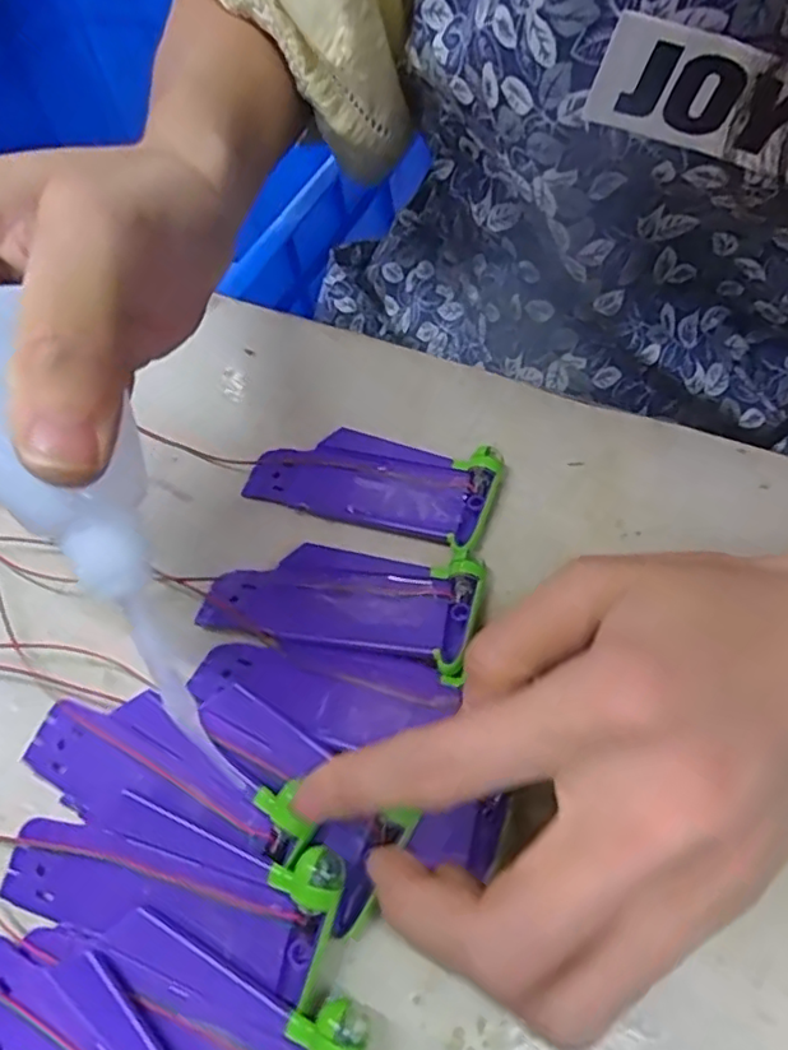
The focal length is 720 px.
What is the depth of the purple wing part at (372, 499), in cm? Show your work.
Opposite edges: (264, 453), (492, 509)
Physical size ≈ 8.6 cm
Apparent size = √((492 − 264)² + (509 − 453)²) = 235 px
Distance = focal length × physical size ÷ apparent size = 720 × 8.6 ÷ 235 = 26.3 cm
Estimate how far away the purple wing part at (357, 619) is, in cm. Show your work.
Opposite edges: (216, 579), (472, 631)
Physical size ≈ 8.6 cm
Apparent size = √((472 − 216)² + (631 − 579)²) = 261 px
Distance = focal length × physical size ÷ apparent size = 720 × 8.6 ÷ 261 = 23.7 cm
